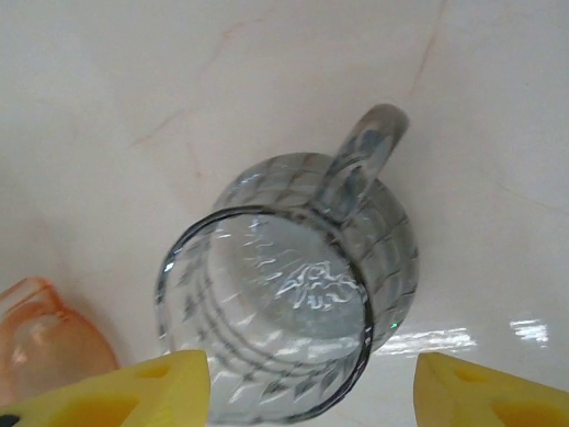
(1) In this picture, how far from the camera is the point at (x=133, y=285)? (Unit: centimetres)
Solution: Estimated at 26.7 centimetres.
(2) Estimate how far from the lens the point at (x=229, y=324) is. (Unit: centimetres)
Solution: 23.9 centimetres from the camera.
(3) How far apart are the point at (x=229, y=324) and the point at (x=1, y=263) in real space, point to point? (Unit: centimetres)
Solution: Approximately 16.7 centimetres.
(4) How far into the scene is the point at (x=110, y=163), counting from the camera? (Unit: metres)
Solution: The camera is 0.260 metres from the point at (x=110, y=163).
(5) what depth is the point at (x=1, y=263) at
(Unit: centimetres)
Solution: That's 29.0 centimetres.
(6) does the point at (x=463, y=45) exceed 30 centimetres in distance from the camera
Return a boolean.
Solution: false
